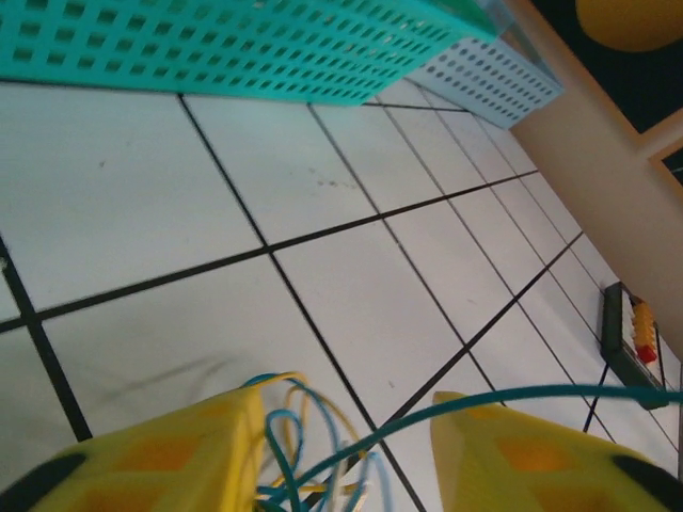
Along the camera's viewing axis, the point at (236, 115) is 0.242 metres out.
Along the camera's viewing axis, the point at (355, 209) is 0.267 metres out.
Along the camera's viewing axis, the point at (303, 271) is 0.213 metres out.
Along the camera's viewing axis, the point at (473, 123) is 0.502 metres out.
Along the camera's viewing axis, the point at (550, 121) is 0.609 metres out.
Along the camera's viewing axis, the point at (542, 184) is 0.553 metres out.
